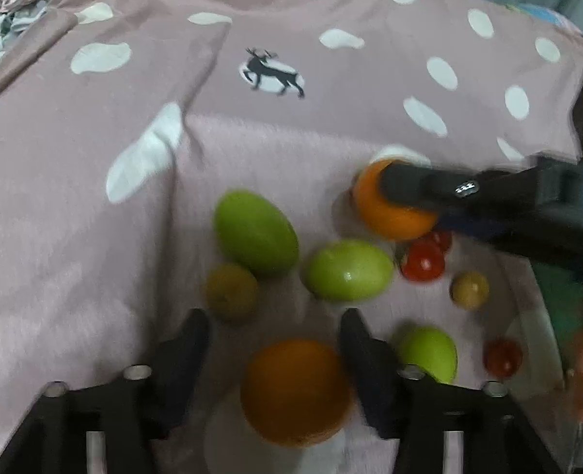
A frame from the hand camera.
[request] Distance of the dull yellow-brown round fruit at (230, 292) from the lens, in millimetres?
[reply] 127
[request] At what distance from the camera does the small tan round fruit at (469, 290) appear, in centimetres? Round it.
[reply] 18
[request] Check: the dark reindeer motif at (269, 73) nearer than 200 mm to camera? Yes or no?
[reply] No
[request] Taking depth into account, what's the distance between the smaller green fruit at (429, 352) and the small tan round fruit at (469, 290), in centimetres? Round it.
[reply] 7
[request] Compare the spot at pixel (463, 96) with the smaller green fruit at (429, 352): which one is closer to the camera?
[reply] smaller green fruit at (429, 352)
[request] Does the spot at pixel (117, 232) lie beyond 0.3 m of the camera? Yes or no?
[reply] No
